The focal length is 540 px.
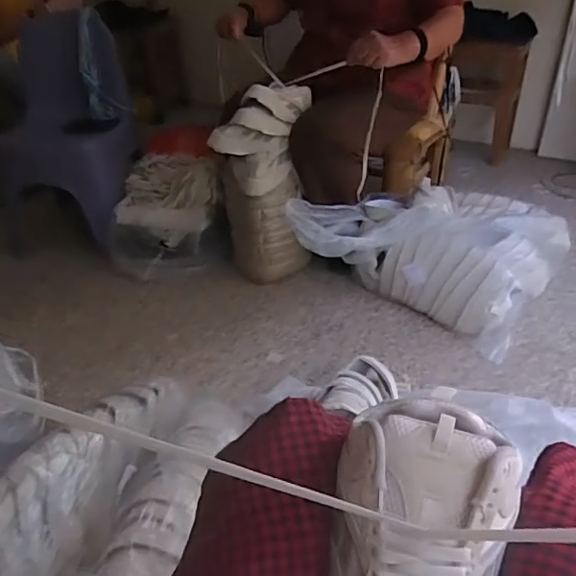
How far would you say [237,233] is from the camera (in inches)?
52.90

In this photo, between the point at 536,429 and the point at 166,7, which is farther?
the point at 166,7

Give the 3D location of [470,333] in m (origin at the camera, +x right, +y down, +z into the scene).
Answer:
(0.395, 0.099, 1.171)

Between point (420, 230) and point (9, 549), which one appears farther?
point (420, 230)

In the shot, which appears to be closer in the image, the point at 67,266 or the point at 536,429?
the point at 536,429

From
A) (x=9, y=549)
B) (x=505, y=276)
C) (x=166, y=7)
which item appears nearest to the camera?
(x=9, y=549)

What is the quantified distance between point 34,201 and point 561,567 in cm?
153.8

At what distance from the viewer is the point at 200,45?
97.30 inches

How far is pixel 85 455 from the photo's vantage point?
79.6 cm

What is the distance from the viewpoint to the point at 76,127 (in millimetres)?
1525

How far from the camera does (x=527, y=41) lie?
1774mm

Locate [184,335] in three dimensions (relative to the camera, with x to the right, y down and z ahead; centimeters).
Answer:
(-23.9, 11.0, 125.7)

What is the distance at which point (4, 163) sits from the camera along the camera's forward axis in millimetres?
1524

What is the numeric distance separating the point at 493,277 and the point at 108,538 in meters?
0.883

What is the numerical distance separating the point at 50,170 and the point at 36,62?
0.288 metres

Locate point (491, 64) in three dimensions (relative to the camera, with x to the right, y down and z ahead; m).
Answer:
(0.693, -0.761, 1.850)

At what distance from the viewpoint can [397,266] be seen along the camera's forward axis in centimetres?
124.3

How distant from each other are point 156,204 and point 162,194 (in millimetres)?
40

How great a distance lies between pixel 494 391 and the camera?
103.7 cm

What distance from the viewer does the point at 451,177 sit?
1883 millimetres

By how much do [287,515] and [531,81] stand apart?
188.7cm

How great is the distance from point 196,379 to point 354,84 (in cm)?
71.1

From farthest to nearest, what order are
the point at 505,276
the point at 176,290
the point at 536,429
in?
1. the point at 176,290
2. the point at 505,276
3. the point at 536,429
